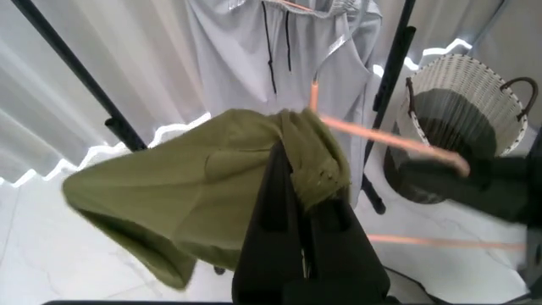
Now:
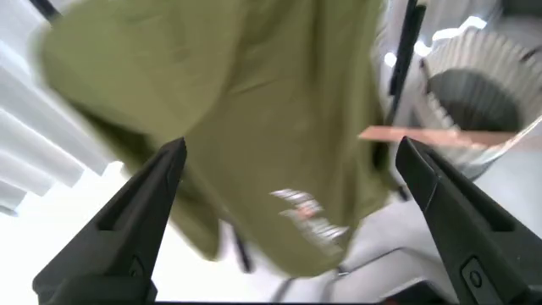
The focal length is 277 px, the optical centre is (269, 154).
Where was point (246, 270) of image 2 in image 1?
[217, 273]
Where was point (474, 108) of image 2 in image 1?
[453, 130]
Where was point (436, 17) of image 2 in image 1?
[426, 36]
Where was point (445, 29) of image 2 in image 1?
[433, 48]
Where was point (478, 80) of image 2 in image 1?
[459, 103]
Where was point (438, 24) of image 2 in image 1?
[427, 43]
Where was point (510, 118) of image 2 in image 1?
[485, 142]
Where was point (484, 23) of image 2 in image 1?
[470, 46]
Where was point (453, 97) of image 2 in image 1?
[434, 117]
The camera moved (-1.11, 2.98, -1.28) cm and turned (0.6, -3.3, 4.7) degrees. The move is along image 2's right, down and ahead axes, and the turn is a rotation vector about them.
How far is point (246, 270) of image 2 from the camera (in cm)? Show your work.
In image 1: (217, 273)
Lens distortion: small
Without the rotation = (217, 273) rotated by (-0.6, 3.3, -4.7) degrees = (243, 279)
Disparity in y = 279 - 270 = 9 px, too small to triangulate
Depth by eye: about 112.6 cm
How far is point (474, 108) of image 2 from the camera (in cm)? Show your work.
In image 1: (453, 130)
Lens distortion: small
Without the rotation = (453, 130) rotated by (-0.6, 3.3, -4.7) degrees = (474, 116)
Disparity in y = 116 - 108 = 8 px, too small to triangulate
Depth by eye: about 117.5 cm
